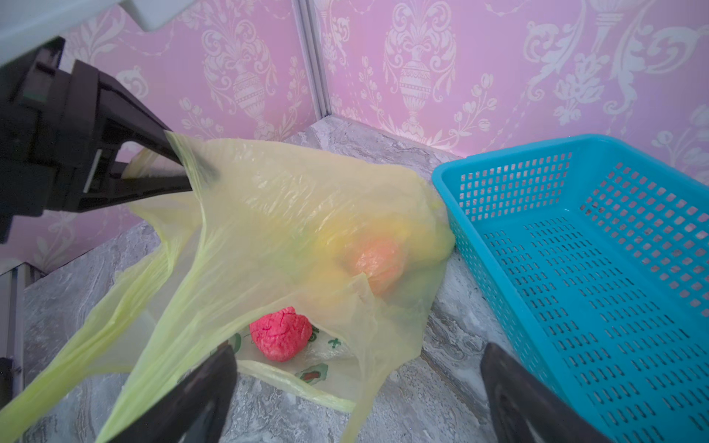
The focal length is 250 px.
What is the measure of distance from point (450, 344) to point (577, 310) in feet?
0.505

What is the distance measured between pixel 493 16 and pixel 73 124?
50.6 cm

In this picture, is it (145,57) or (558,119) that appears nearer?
(558,119)

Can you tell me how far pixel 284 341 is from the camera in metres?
0.258

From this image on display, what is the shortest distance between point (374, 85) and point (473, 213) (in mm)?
408

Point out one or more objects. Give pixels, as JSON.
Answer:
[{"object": "plastic bag", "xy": [287, 199]}]

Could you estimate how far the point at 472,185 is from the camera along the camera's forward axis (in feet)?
1.163

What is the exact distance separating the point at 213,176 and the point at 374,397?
0.802ft

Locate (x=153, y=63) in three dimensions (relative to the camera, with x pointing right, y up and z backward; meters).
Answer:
(-0.390, 0.274, -0.477)

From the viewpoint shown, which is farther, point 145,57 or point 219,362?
point 145,57

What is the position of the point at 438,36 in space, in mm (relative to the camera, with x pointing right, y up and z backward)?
(152, 310, -459)

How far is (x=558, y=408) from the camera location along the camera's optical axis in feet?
0.210

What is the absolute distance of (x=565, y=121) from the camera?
39.5cm

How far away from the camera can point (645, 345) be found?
0.853 feet

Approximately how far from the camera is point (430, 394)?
0.255m

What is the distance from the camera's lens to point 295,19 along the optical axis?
632 mm

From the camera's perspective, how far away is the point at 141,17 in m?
0.111

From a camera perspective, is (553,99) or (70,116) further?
(553,99)
